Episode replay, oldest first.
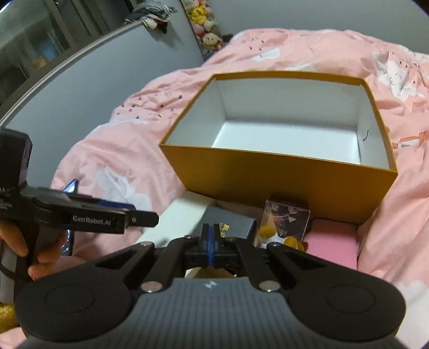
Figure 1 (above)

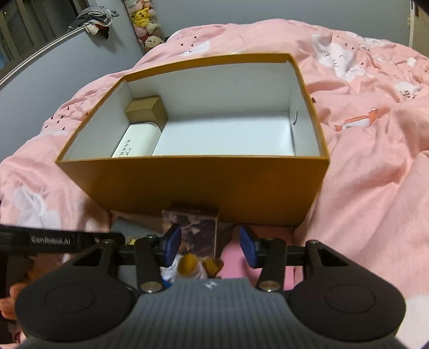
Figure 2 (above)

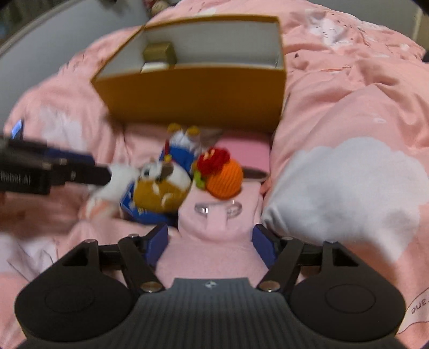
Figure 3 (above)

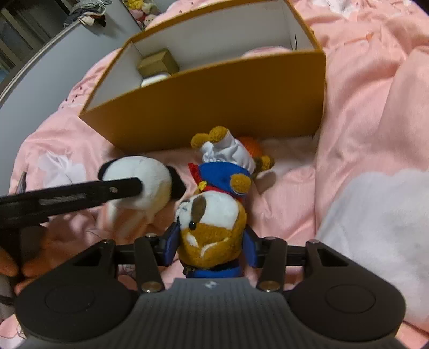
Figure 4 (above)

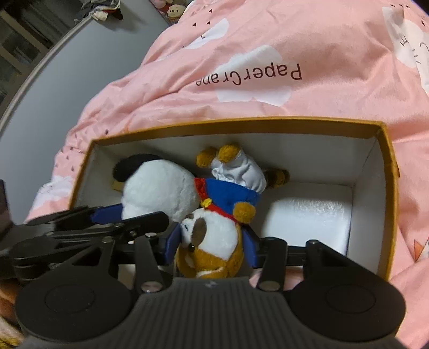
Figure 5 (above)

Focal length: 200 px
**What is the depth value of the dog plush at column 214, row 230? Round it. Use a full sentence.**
The distance from the camera to the dog plush at column 214, row 230 is 12 cm.

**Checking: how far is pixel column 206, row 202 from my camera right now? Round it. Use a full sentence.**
The distance from the camera to pixel column 206, row 202 comes out to 14 cm.

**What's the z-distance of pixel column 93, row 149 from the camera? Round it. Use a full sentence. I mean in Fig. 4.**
The estimated depth of pixel column 93, row 149 from the camera is 29 cm.

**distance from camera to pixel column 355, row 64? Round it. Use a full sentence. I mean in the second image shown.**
The range from the camera to pixel column 355, row 64 is 40 cm.

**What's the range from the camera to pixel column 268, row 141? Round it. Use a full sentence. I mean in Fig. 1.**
The camera depth at pixel column 268, row 141 is 37 cm.

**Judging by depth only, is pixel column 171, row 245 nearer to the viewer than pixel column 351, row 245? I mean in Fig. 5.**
yes

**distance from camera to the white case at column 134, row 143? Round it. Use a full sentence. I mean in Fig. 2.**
In camera coordinates, the white case at column 134, row 143 has a depth of 32 cm.

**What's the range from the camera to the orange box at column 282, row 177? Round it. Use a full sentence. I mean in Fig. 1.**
The orange box at column 282, row 177 appears at a camera distance of 22 cm.

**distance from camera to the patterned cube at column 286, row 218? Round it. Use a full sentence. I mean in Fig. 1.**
Along the camera's viewing axis, the patterned cube at column 286, row 218 is 23 cm out.

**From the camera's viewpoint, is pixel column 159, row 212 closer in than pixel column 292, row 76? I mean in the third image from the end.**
yes

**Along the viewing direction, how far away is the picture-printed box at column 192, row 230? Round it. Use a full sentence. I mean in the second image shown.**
The camera sees the picture-printed box at column 192, row 230 at a depth of 19 cm.

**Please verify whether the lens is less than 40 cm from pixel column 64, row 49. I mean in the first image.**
no

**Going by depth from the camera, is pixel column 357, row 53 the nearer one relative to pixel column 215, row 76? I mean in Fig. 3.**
no

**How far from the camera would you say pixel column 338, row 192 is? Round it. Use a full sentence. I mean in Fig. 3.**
The camera sees pixel column 338, row 192 at a depth of 11 cm.

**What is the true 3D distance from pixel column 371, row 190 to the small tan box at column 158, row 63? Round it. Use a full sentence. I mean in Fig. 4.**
Going straight from pixel column 371, row 190 to the small tan box at column 158, row 63 covers 38 cm.

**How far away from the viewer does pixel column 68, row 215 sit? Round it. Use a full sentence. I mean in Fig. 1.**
The camera is separated from pixel column 68, row 215 by 13 cm.

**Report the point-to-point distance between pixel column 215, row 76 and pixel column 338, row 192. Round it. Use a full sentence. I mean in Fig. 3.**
The distance from pixel column 215, row 76 to pixel column 338, row 192 is 19 cm.

